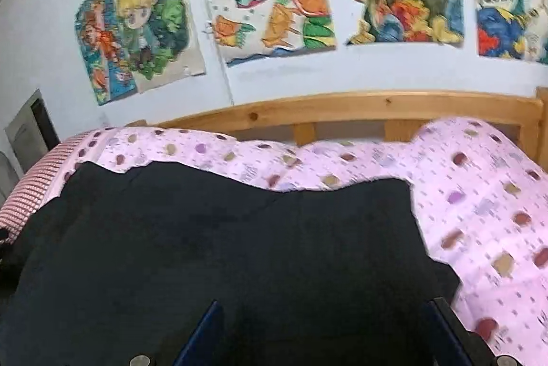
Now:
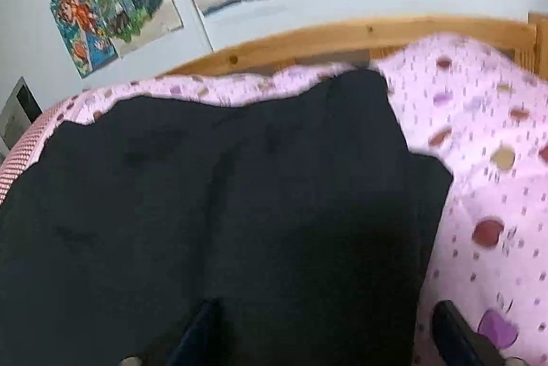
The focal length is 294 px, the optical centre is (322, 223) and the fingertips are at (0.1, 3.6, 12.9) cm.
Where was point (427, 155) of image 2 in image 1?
[442, 262]
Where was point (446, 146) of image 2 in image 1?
[457, 249]
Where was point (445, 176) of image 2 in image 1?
[455, 281]
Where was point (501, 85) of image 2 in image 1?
[509, 184]
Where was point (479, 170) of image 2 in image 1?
[483, 275]
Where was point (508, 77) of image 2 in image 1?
[515, 174]
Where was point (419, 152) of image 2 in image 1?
[436, 259]
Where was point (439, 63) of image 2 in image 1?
[455, 158]
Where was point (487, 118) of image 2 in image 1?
[494, 222]
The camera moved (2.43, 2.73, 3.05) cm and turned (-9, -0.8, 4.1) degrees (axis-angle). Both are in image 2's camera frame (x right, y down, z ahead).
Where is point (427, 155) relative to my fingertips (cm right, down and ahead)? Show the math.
Match in image 1: (442, 262)
Lens distortion: too large to triangulate
Depth by eye ≈ 15.2 cm
Right of the camera ≈ 5.8 cm
Down from the camera ≈ -3.7 cm
Offset = (right, down, depth) - fingertips = (5.8, -3.7, 15.2) - (0.1, 3.6, 12.9) = (5.7, -7.3, 2.3) cm
Would closing now pinch that exact spot? no
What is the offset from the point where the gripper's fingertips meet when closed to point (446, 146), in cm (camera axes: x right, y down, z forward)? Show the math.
Match in image 1: (457, 249)
Lens distortion: too large to triangulate
Depth by eye ≈ 15.6 cm
Right of the camera ≈ 7.2 cm
Down from the camera ≈ -4.4 cm
Offset = (right, down, depth) - fingertips = (7.2, -4.4, 15.6) - (0.1, 3.6, 12.9) = (7.1, -8.0, 2.7) cm
Would closing now pinch that exact spot? no
